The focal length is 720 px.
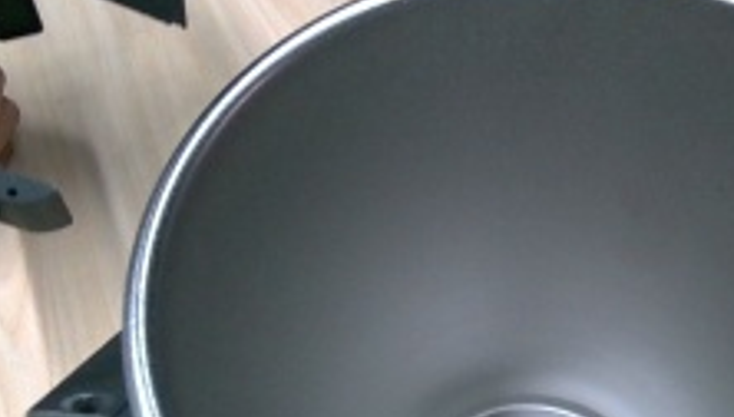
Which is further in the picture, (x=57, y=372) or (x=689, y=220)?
(x=57, y=372)

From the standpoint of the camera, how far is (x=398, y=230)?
101 mm

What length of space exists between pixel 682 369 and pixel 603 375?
1.8cm

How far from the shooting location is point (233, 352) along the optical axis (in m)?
0.085

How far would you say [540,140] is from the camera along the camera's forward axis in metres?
0.097

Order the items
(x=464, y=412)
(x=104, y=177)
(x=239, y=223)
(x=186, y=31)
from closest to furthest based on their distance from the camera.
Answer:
1. (x=239, y=223)
2. (x=464, y=412)
3. (x=104, y=177)
4. (x=186, y=31)

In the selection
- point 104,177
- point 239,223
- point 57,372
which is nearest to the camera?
point 239,223

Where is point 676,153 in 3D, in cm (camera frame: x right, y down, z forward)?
(4.1, -0.7, 9.1)

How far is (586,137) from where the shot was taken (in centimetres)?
9.5

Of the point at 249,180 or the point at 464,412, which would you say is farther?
the point at 464,412

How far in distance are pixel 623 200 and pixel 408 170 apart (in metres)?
0.031

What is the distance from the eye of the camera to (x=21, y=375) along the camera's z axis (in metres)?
0.299

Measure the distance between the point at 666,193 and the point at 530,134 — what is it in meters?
0.020

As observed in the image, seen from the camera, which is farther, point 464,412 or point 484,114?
point 464,412

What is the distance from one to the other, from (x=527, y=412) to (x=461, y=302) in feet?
0.097

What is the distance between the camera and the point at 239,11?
390mm

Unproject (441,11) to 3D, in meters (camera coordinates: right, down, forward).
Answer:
(0.009, -0.024, 0.088)

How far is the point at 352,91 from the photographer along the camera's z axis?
9.0 cm

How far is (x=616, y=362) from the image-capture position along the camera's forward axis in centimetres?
11.7

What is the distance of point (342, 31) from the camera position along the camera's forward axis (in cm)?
8.7

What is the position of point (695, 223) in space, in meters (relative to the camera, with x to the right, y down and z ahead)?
(0.045, 0.002, 0.093)

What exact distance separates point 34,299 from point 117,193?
0.183 ft
